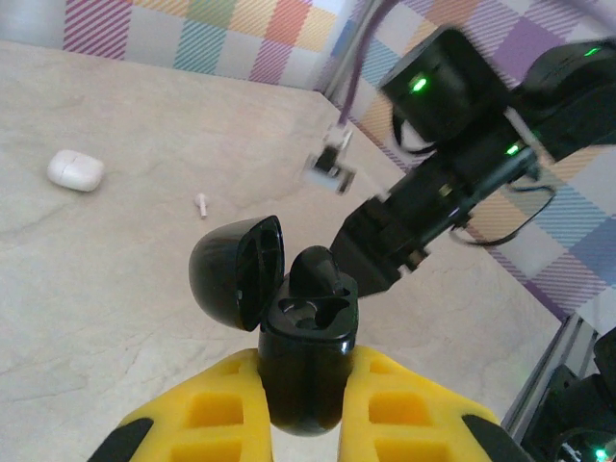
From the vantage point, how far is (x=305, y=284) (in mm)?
90

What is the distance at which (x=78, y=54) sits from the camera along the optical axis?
547 millimetres

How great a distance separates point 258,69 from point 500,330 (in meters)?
0.672

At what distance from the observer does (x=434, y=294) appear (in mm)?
526

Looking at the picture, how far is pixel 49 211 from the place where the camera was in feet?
1.099

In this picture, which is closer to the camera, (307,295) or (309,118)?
(307,295)

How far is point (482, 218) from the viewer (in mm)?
787

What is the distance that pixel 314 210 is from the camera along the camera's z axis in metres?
0.538

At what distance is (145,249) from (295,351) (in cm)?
31.8

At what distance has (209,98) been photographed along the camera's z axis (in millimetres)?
635

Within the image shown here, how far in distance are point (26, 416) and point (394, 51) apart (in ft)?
2.979

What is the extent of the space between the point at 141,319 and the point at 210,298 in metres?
0.259

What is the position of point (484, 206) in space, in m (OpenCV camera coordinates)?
(0.378, -0.054, 0.781)

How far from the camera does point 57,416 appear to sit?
233mm

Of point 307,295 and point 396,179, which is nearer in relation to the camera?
point 307,295

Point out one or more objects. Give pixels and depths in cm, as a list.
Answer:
- small black plastic charging case (308, 351): 7.1 cm

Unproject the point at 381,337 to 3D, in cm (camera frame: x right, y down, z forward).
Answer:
(8.7, 11.5, 41.5)

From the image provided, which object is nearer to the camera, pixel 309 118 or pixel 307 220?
pixel 307 220
